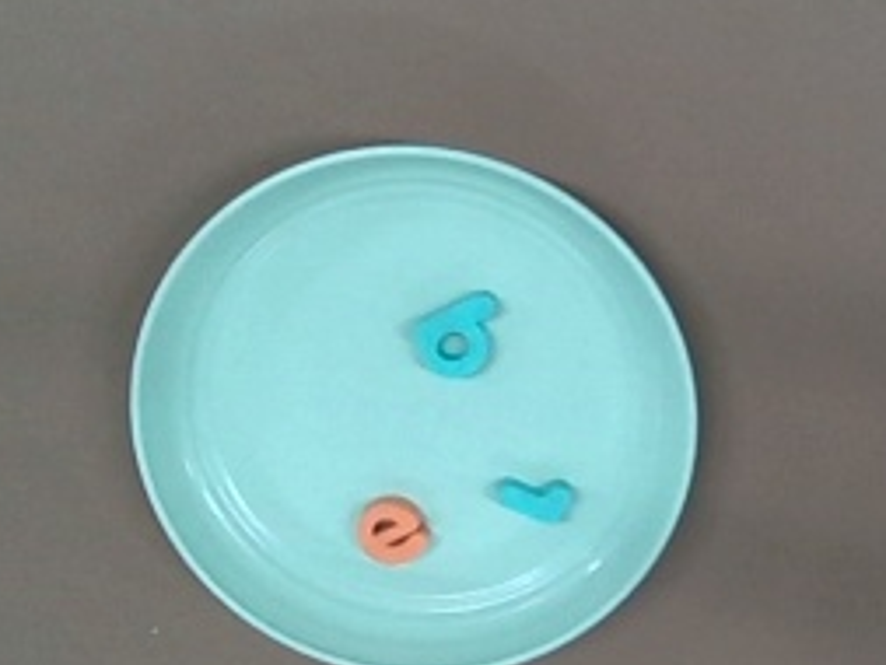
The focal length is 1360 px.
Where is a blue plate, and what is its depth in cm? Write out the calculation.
Location: (407, 323)
Endpoints: (131, 413), (695, 413)
Apparent size = 695 - 131 = 564 px
True size ≈ 19.8 cm
Distance = focal length × true size / apparent size = 1360 × 19.8 / 564 = 47.7 cm
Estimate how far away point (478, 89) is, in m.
0.463
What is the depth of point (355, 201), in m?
0.466
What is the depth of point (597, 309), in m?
0.476
